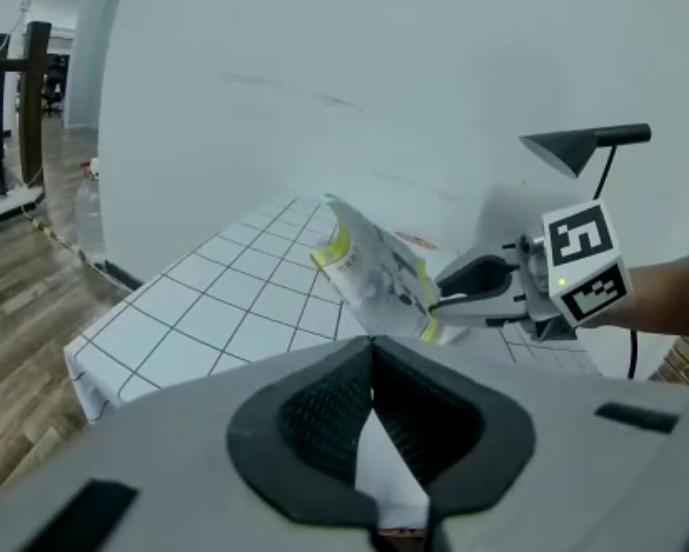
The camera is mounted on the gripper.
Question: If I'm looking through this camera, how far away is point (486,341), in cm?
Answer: Close to 41.1 cm.

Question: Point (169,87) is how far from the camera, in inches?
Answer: Approximately 23.6 in.

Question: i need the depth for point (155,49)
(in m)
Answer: Close to 0.531 m.

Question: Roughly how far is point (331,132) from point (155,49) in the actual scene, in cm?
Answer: 72.9 cm

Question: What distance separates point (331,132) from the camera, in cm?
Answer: About 60.1 cm from the camera.

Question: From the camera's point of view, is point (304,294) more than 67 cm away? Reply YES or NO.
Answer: NO.

